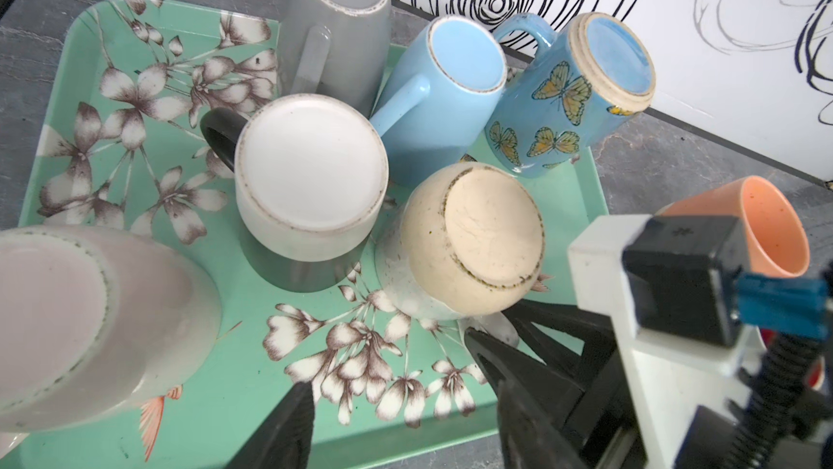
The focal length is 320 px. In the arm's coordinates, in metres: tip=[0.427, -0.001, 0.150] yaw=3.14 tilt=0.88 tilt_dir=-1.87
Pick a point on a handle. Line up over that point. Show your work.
Handle: at (414, 92)
Spot straight below the gripper: (332, 367)
Gap right in the image ≈ 0.026 m
Gap up in the image ≈ 0.146 m
Image right, in the arm's axes = (cos(yaw), sin(yaw)) = (cos(3.14), sin(3.14)) = (-1.000, 0.002)
Image up, in the arm's axes = (-sin(yaw), cos(yaw)) = (-0.002, -1.000)
Move = gap right × image right + gap up × image up = 0.026 × (-1.000, 0.002) + 0.146 × (-0.002, -1.000) = (-0.026, -0.146) m
Goal = tip + move = (0.427, -0.001) + (-0.026, -0.146) = (0.401, -0.147) m
Distance to move = √((-0.026)² + (-0.146)²) = 0.148 m
Lined up before moving (within 0.02 m)? 0.148 ≥ 0.02, so no
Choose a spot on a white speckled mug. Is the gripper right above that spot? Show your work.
White speckled mug: at (458, 255)
Spot straight below the gripper: (332, 367)
Gap right in the image ≈ 0.047 m
Gap up in the image ≈ 0.053 m
Image right, in the arm's axes = (cos(yaw), sin(yaw)) = (cos(3.14), sin(3.14)) = (-1.000, 0.002)
Image up, in the arm's axes = (-sin(yaw), cos(yaw)) = (-0.002, -1.000)
Move = gap right × image right + gap up × image up = 0.047 × (-1.000, 0.002) + 0.053 × (-0.002, -1.000) = (-0.047, -0.053) m
Goal = tip + move = (0.427, -0.001) + (-0.047, -0.053) = (0.380, -0.054) m
Distance to move = √((-0.047)² + (-0.053)²) = 0.071 m
Lined up (within 0.02 m)? 0.071 ≥ 0.02, so no
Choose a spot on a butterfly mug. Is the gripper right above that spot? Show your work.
Butterfly mug: at (587, 82)
Spot straight below the gripper: (332, 367)
Gap right in the image ≈ 0.150 m
Gap up in the image ≈ 0.173 m
Image right, in the arm's axes = (cos(yaw), sin(yaw)) = (cos(3.14), sin(3.14)) = (-1.000, 0.002)
Image up, in the arm's axes = (-sin(yaw), cos(yaw)) = (-0.002, -1.000)
Move = gap right × image right + gap up × image up = 0.150 × (-1.000, 0.002) + 0.173 × (-0.002, -1.000) = (-0.150, -0.173) m
Goal = tip + move = (0.427, -0.001) + (-0.150, -0.173) = (0.277, -0.174) m
Distance to move = √((-0.150)² + (-0.173)²) = 0.229 m
Lined up (within 0.02 m)? 0.229 ≥ 0.02, so no
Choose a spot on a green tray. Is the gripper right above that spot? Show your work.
Green tray: at (128, 32)
Spot straight below the gripper: (332, 367)
Gap right in the image ≈ -0.164 m
Gap up in the image ≈ 0.217 m
Image right, in the arm's axes = (cos(yaw), sin(yaw)) = (cos(3.14), sin(3.14)) = (-1.000, 0.002)
Image up, in the arm's axes = (-sin(yaw), cos(yaw)) = (-0.002, -1.000)
Move = gap right × image right + gap up × image up = -0.164 × (-1.000, 0.002) + 0.217 × (-0.002, -1.000) = (0.164, -0.217) m
Goal = tip + move = (0.427, -0.001) + (0.164, -0.217) = (0.591, -0.218) m
Distance to move = √(0.164² + (-0.217)²) = 0.272 m
Lined up (within 0.02 m)? 0.272 ≥ 0.02, so no
